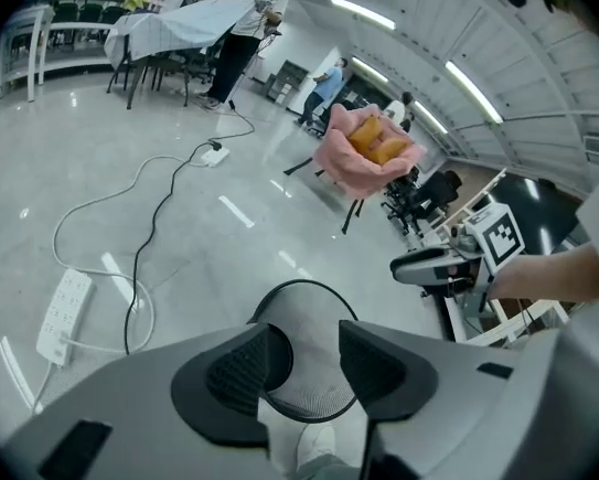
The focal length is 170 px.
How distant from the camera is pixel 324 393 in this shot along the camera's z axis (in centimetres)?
40.7

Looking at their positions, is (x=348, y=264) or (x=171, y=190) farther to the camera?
(x=348, y=264)

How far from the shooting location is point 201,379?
0.133 feet

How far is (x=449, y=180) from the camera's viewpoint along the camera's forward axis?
1642 mm

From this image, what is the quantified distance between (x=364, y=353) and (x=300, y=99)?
5.542 metres

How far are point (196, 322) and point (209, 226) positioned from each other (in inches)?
13.27

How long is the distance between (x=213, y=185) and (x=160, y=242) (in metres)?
0.377

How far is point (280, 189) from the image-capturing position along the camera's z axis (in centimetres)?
101.0

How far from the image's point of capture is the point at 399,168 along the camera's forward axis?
0.816 metres

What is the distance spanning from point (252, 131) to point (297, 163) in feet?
1.789

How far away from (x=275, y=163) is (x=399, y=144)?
0.956 metres

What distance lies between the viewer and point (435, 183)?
1776 mm

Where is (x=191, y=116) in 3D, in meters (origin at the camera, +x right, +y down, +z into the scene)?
(-0.851, -0.973, 1.011)

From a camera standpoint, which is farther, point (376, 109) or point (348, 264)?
point (376, 109)

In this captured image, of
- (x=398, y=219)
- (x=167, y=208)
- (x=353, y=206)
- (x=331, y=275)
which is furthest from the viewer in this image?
(x=398, y=219)

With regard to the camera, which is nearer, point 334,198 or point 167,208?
point 167,208

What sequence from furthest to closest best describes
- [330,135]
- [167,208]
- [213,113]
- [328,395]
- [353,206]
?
1. [213,113]
2. [353,206]
3. [330,135]
4. [167,208]
5. [328,395]

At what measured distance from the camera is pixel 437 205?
191.8 centimetres

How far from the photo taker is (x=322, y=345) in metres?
0.516

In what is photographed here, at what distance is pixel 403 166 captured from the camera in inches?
31.73

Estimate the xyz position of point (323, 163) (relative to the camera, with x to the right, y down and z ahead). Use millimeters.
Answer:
(155, -498, 1029)

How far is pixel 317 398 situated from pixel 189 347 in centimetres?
55.8

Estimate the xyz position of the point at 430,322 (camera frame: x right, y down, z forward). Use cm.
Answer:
(113.6, 71.5, 111.6)
